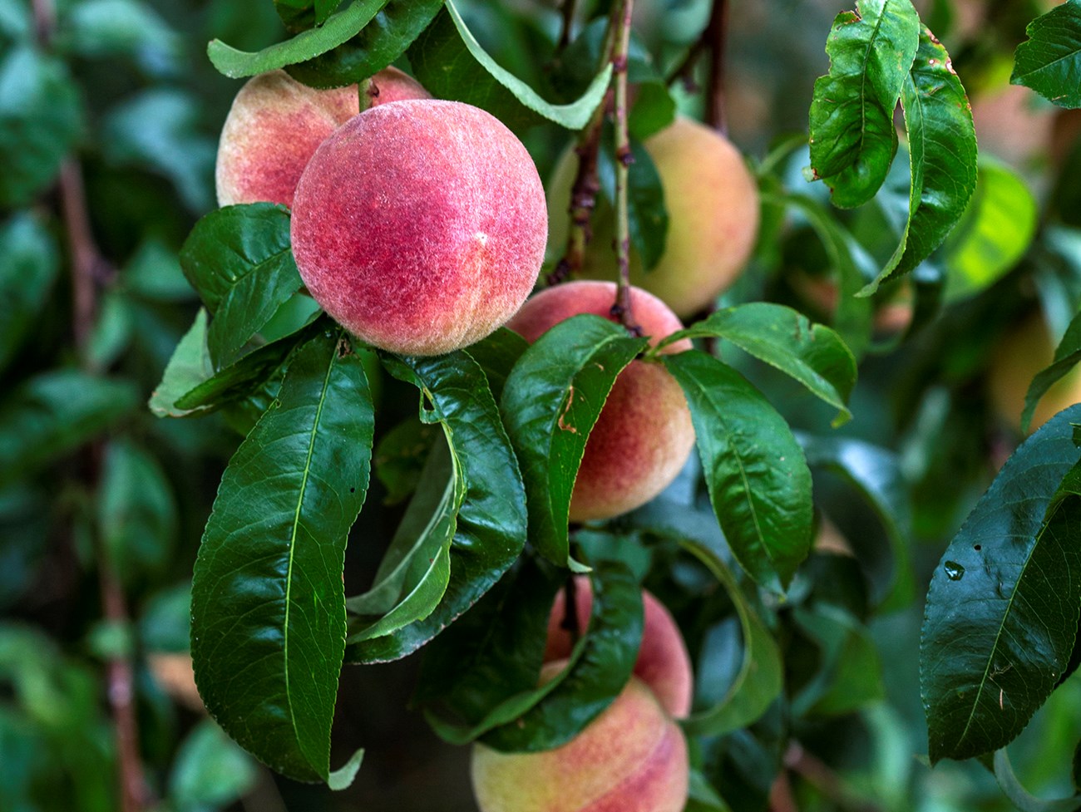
The distance from the camera to the shaded leaf at <285, 565> comes out to 16.5 inches.
Measured from the camera, the peach at <420, 224> is 16.2 inches away.
The estimated distance from the spot at <1010, 525> to the shaded leaf at <285, 565> is 7.4 inches.
The spot at <754, 334> is at a depth of 18.8 inches.
Judging by eye, the spot at <315, 398> is 17.0 inches from the camera.
